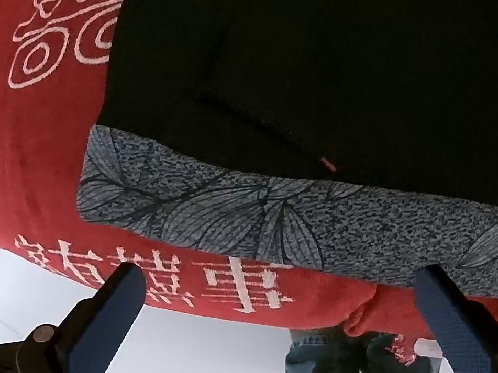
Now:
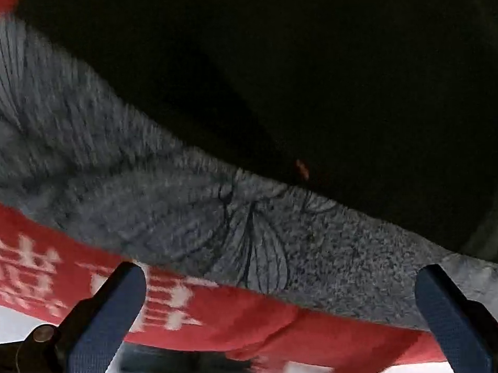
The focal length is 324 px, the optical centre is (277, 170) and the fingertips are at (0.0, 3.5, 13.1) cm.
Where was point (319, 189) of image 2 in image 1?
[344, 177]
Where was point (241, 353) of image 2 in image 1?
[352, 329]
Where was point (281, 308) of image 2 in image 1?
[352, 283]
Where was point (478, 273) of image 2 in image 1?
out of view
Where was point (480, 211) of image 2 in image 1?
out of view
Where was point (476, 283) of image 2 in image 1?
out of view
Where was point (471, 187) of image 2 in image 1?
out of view
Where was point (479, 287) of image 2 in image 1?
out of view
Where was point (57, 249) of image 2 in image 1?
[176, 254]
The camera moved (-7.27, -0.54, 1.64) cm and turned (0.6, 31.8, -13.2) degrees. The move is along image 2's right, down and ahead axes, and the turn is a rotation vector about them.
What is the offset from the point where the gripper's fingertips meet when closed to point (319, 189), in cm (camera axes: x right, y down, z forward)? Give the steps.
Match in image 1: (344, 177)
Lens distortion: small
With the camera's turn undone = (344, 177) rotated by (-0.6, -31.8, 13.2) degrees = (156, 175)
Parallax in x = 156 - 319 = -163 px
Pixels from centre = 156 - 277 = -121 px
Depth = (focal length · move right - pixels from centre · move ahead) / parallax = (324 · (-7.27) - (-121) · 1.64) / (-163) = (-2355.48 - (-198.44)) / (-163) = -2157.04 / (-163) = 13.2 cm
Right of the camera = (x - centre x) · depth / focal length = (319 - 277) · 13.2 / 324 = 1.7 cm
Down from the camera = (y - centre y) · depth / focal length = (189 - 170) · 13.2 / 324 = 0.8 cm
Offset = (right, down, depth) - fingertips = (1.7, 0.8, 13.2) - (0.0, 3.5, 13.1) = (1.7, -2.7, 0.1) cm
Between the fingers? no
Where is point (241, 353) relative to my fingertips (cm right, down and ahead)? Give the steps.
Match in image 1: (352, 329)
Lens distortion: too large to triangulate
Depth by eye ≈ 19.9 cm
Right of the camera ≈ -2.5 cm
Down from the camera ≈ 12.7 cm
Offset = (right, down, depth) - fingertips = (-2.5, 12.7, 19.9) - (0.0, 3.5, 13.1) = (-2.5, 9.2, 6.8) cm
Between the fingers? no
